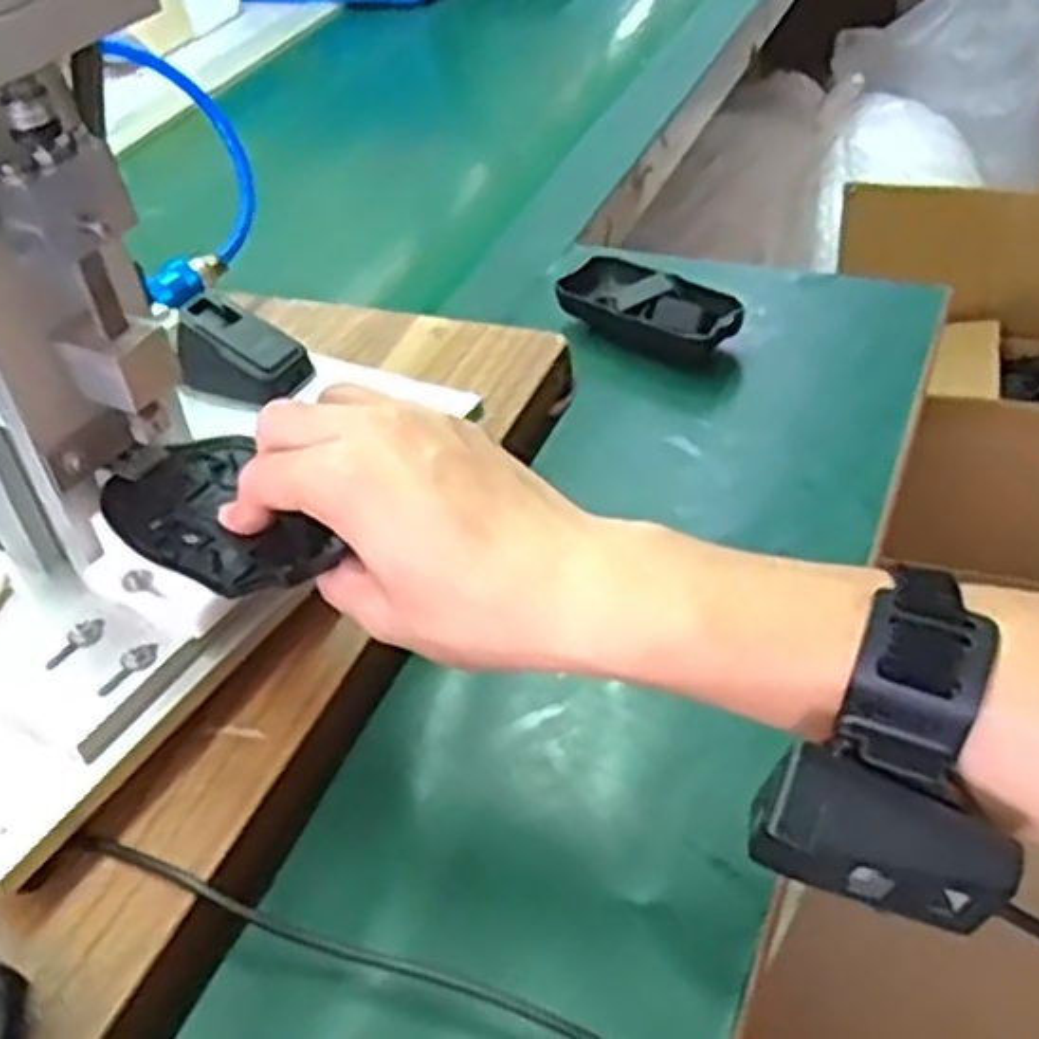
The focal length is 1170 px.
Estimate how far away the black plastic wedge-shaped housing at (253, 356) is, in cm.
59.4
